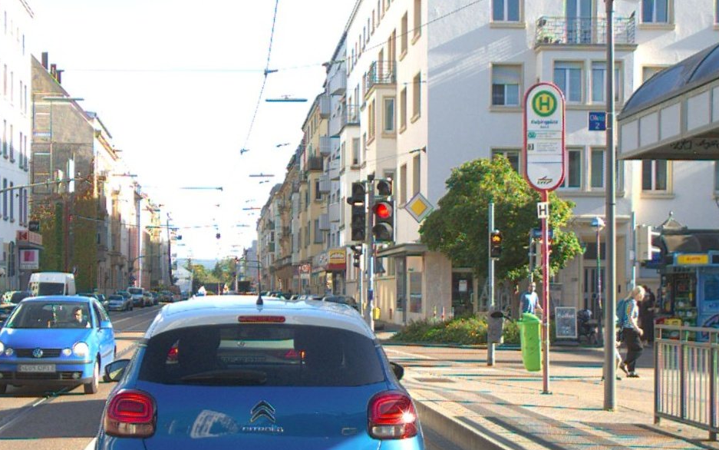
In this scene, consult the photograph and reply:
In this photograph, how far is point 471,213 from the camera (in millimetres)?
39945

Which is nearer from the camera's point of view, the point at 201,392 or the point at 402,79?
the point at 201,392

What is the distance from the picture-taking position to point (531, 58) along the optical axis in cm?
5054

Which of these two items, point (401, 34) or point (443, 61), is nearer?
point (443, 61)

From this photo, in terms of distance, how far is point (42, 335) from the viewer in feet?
60.8

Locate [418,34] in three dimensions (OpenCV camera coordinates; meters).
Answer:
(2.47, -7.76, 53.78)

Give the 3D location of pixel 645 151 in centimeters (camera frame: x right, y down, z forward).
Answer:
(205, -49, 916)

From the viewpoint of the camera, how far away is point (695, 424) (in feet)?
39.4

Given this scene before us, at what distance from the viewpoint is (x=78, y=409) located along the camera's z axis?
16.0m

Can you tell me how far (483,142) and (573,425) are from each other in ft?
127

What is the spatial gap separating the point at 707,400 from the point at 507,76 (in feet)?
132

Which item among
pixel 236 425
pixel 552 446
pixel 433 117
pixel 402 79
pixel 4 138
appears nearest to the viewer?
pixel 236 425

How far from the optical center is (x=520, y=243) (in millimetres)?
40313

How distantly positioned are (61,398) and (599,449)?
10.1m

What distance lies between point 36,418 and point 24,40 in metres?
61.5

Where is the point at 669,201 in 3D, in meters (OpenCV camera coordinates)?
(12.35, -0.85, 50.93)

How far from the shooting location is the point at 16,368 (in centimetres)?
1815

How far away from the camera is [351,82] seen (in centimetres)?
7983

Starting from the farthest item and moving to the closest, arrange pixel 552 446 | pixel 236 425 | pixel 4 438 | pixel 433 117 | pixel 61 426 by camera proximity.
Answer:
pixel 433 117
pixel 61 426
pixel 4 438
pixel 552 446
pixel 236 425

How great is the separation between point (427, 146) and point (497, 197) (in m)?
10.9

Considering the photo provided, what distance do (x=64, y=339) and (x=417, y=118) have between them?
34.7 meters

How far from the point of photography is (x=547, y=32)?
166ft

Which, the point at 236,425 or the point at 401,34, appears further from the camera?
the point at 401,34
